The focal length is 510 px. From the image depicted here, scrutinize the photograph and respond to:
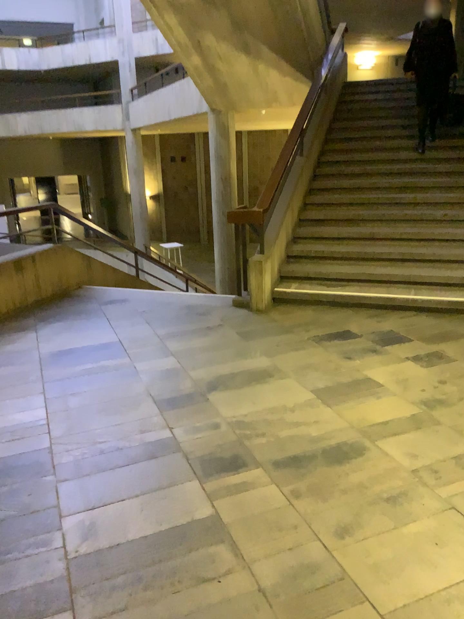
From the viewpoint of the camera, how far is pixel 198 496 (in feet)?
7.29

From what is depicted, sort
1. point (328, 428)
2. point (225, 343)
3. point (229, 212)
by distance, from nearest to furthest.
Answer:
point (328, 428)
point (225, 343)
point (229, 212)

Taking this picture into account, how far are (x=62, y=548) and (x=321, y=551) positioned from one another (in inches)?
38.4

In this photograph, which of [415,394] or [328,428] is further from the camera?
[415,394]

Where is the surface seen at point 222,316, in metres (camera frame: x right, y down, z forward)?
(-0.08, 0.12, 4.54)

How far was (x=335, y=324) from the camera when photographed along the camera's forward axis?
4266 mm

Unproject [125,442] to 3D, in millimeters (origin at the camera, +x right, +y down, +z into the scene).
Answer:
(-544, 722, 2643)

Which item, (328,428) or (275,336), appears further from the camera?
(275,336)

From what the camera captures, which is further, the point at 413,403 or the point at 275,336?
the point at 275,336

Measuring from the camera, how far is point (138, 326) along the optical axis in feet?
14.3

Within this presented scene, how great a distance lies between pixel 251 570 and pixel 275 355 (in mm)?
1972

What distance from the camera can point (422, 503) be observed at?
2133 millimetres

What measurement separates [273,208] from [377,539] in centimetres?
347

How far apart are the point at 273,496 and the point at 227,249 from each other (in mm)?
2965

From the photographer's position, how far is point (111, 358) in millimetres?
3717

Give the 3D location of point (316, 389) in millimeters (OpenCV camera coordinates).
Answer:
(528, 534, 3154)

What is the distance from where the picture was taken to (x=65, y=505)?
2.19 metres

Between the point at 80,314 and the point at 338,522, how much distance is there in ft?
11.0

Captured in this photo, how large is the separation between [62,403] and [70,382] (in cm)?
30

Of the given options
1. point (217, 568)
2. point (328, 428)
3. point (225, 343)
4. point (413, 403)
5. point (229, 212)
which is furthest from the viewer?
point (229, 212)

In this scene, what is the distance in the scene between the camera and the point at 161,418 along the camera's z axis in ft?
9.44

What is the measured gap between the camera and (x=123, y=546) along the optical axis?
1947 mm

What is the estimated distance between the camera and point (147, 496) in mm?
2230
